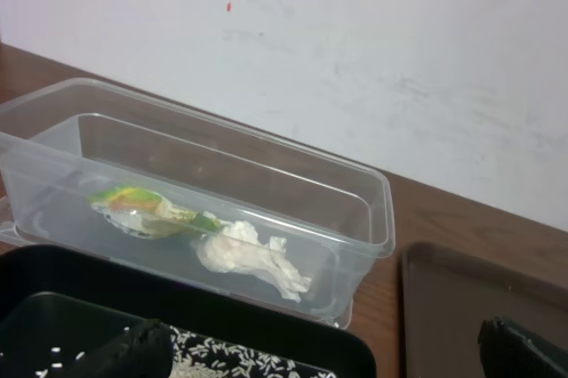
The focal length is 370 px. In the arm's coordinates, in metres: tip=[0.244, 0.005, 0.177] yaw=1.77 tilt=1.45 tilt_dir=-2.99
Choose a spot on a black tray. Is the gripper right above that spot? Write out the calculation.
Black tray: at (48, 289)
Where the gripper would land: below the picture
Error right in the picture: about -0.153 m
Error up in the picture: about 0.131 m
Picture right, in the arm's axes = (cos(yaw), sin(yaw)) = (cos(1.77), sin(1.77)) = (-0.198, 0.980)
Picture up, in the arm's axes = (-sin(yaw), cos(yaw)) = (-0.980, -0.198)
Move = error right * picture right + error up * picture up = -0.153 * (-0.198, 0.980) + 0.131 * (-0.980, -0.198) = (-0.098, -0.176) m
Target = tip + move = (0.244, 0.005) + (-0.098, -0.176) = (0.146, -0.171) m
Distance to move = sqrt((-0.098)^2 + (-0.176)^2) = 0.201 m
Lined up (within 0.02 m)? 0.201 >= 0.02, so no
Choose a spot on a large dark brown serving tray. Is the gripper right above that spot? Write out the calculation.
Large dark brown serving tray: at (462, 290)
Where the gripper would land: below the picture
Error right in the picture: about 0.227 m
Error up in the picture: about 0.241 m
Picture right, in the arm's axes = (cos(yaw), sin(yaw)) = (cos(1.77), sin(1.77)) = (-0.198, 0.980)
Picture up, in the arm's axes = (-sin(yaw), cos(yaw)) = (-0.980, -0.198)
Move = error right * picture right + error up * picture up = 0.227 * (-0.198, 0.980) + 0.241 * (-0.980, -0.198) = (-0.281, 0.175) m
Target = tip + move = (0.244, 0.005) + (-0.281, 0.175) = (-0.037, 0.180) m
Distance to move = sqrt((-0.281)^2 + 0.175^2) = 0.331 m
Lined up (within 0.02 m)? 0.331 >= 0.02, so no
